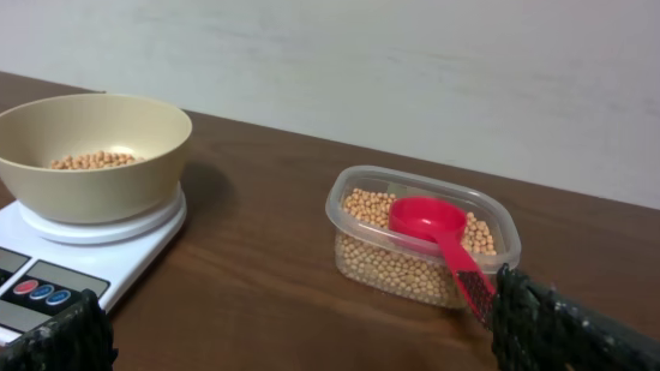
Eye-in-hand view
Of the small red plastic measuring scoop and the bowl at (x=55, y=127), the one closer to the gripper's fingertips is the small red plastic measuring scoop.
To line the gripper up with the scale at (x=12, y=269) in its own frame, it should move 211 mm left and 112 mm down.
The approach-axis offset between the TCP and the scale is 167 mm.
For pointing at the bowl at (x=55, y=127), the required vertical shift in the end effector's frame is down.
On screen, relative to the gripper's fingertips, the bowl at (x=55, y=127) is higher.
